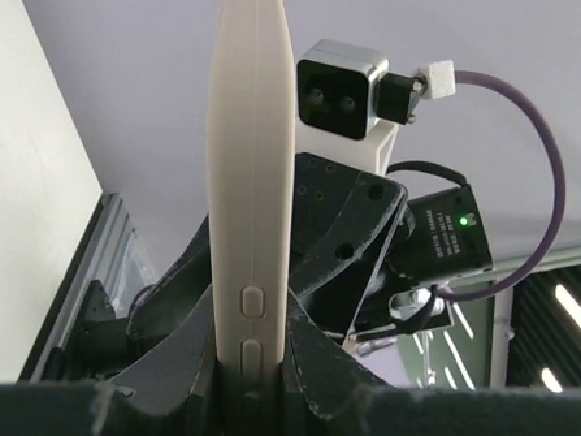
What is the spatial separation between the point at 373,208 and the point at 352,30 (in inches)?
21.44

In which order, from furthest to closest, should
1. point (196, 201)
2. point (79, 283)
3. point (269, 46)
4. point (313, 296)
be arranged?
point (196, 201), point (79, 283), point (313, 296), point (269, 46)

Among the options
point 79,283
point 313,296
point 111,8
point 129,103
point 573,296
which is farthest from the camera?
point 573,296

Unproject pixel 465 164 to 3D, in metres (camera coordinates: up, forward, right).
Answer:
(0.086, 0.851, 0.284)

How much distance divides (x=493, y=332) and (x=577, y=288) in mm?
1164

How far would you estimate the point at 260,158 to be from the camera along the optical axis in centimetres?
6.9

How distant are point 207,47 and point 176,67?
0.174ft

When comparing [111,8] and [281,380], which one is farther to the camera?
[111,8]

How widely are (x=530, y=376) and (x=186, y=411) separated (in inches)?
189.05

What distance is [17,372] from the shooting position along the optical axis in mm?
451

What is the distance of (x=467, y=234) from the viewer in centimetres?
30.8

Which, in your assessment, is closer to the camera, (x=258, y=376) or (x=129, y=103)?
(x=258, y=376)

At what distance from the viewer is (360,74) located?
0.251 m

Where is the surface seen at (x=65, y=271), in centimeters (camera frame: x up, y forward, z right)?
(-6.3, 58.9, -26.8)

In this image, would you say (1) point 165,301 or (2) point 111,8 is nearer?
(1) point 165,301

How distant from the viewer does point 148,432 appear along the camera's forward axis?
0.043 metres

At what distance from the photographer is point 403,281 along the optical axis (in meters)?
0.346

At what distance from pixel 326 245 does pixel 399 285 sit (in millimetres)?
137

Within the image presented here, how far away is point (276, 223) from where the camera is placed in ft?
0.243

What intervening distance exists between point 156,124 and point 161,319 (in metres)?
0.615

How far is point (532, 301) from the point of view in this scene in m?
4.063

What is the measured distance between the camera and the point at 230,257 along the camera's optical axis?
0.250 feet

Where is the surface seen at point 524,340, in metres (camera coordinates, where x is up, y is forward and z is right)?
(-1.000, 4.247, 1.906)
